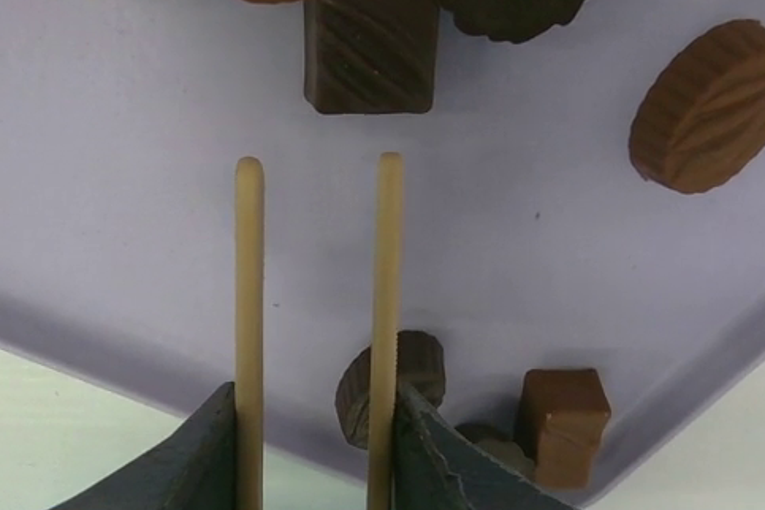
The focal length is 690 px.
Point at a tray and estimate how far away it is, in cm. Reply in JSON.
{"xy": [43, 117], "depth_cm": 14.6}
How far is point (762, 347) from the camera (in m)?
0.180
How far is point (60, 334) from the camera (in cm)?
17.4
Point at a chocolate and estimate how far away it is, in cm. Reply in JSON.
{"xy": [715, 105], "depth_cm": 13.7}
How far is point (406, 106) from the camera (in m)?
0.134
